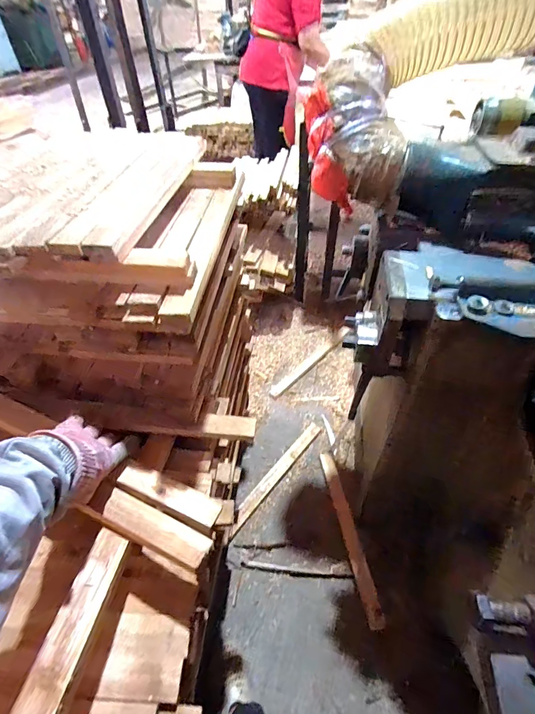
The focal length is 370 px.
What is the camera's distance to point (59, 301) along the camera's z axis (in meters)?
0.509

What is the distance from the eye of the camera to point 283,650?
0.920m

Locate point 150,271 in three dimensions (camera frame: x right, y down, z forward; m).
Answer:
(-0.159, -0.117, 0.500)

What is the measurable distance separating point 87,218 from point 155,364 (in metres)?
0.224

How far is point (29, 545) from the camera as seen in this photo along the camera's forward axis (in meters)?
0.328

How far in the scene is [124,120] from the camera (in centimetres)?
138.9

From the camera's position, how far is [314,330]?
67.41 inches

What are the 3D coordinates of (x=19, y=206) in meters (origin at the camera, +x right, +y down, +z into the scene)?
(-0.358, -0.218, 0.531)

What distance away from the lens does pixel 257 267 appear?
1.545m

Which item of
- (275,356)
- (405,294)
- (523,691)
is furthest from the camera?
(275,356)

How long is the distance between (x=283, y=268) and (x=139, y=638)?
52.49 inches

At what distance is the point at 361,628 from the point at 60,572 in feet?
2.559

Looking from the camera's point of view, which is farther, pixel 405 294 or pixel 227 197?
pixel 227 197

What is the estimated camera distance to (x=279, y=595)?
990mm

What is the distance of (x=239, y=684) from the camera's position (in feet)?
2.686

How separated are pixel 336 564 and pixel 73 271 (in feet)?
3.244

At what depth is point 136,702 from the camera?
41.9cm

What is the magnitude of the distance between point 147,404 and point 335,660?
81.8 centimetres

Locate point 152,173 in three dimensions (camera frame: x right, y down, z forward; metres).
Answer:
(-0.201, -0.322, 0.644)

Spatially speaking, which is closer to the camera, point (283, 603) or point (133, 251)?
point (133, 251)

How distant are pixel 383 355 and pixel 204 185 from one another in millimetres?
480

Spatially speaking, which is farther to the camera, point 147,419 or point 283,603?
point 283,603

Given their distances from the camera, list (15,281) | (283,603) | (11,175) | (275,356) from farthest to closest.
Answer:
(275,356), (283,603), (11,175), (15,281)
